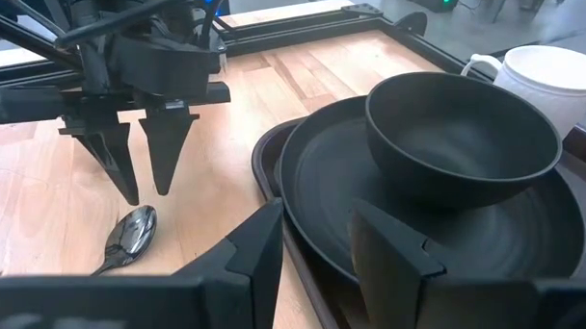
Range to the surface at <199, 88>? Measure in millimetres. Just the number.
225
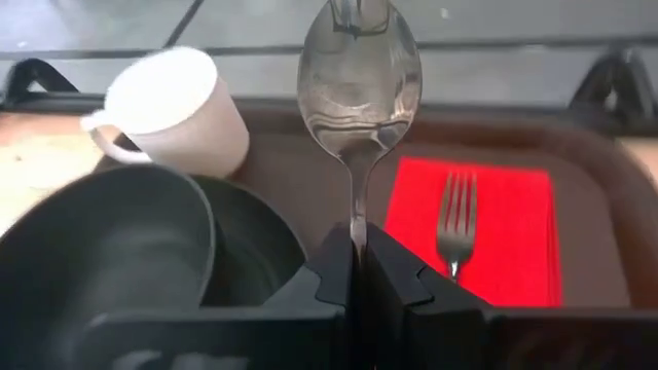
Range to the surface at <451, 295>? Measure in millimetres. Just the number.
61
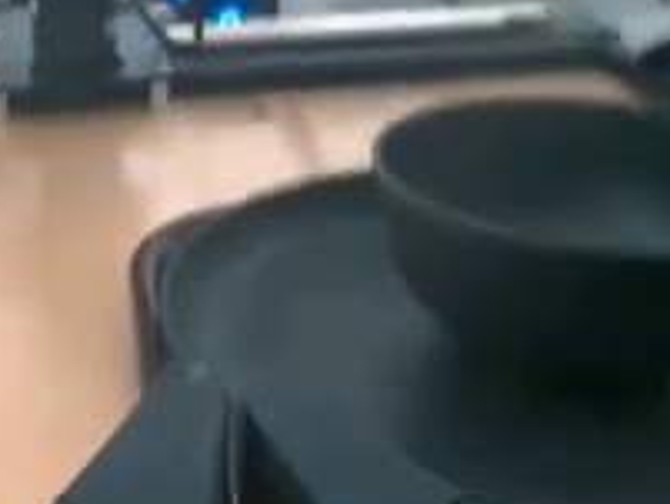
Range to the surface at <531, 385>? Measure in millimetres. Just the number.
416
